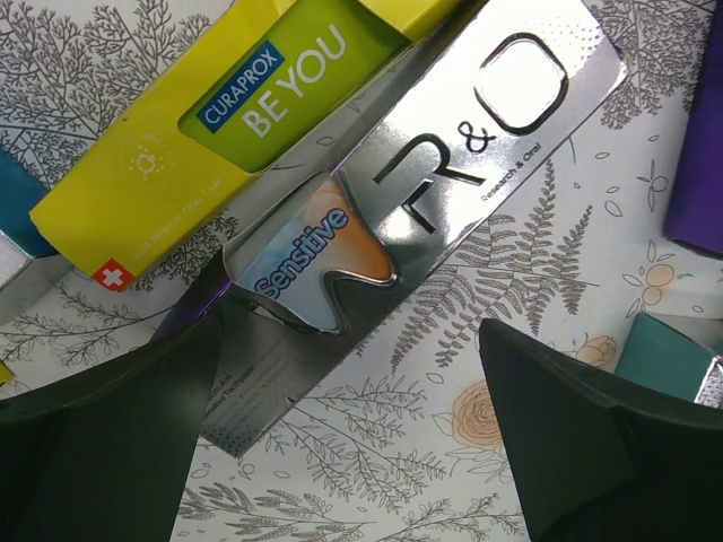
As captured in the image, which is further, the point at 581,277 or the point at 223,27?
the point at 581,277

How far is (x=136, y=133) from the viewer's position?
0.13 meters

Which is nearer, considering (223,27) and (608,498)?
(608,498)

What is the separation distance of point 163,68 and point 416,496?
0.23 m

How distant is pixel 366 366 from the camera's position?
0.20 m

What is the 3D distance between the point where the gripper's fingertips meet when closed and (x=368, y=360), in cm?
5.5

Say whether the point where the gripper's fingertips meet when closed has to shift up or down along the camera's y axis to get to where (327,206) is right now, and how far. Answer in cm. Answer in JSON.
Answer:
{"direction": "up", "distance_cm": 3.9}

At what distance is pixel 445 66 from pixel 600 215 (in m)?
0.10

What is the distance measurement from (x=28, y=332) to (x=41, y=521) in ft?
0.47

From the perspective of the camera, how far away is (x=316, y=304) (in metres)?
0.14

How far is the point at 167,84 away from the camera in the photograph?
0.13 meters

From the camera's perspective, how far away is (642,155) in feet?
0.58

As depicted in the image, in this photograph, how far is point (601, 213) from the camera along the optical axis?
0.18 meters

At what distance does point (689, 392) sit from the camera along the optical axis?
0.17m

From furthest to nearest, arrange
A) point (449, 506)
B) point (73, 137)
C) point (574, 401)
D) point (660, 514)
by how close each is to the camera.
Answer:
point (449, 506)
point (73, 137)
point (574, 401)
point (660, 514)

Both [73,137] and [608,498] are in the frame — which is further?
[73,137]

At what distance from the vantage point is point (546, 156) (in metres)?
0.14

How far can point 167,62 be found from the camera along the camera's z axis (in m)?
0.15

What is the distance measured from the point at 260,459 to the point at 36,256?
0.13m

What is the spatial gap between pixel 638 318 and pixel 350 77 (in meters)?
0.17

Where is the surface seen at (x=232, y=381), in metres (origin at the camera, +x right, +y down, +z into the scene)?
(-0.042, 0.037, 0.153)

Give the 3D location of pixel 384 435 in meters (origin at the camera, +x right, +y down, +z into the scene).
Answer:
(0.015, 0.077, 0.214)

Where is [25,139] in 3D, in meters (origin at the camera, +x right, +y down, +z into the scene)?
(-0.119, -0.050, 0.160)

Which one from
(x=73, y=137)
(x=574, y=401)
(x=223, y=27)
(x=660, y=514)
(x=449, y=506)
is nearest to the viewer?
(x=660, y=514)

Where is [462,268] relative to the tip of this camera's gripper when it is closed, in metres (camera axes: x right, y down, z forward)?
(0.048, -0.021, 0.039)

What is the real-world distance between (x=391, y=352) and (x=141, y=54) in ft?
0.50

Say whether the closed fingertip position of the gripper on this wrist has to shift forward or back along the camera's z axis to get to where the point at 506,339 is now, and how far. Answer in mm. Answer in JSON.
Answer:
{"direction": "back", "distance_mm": 25}
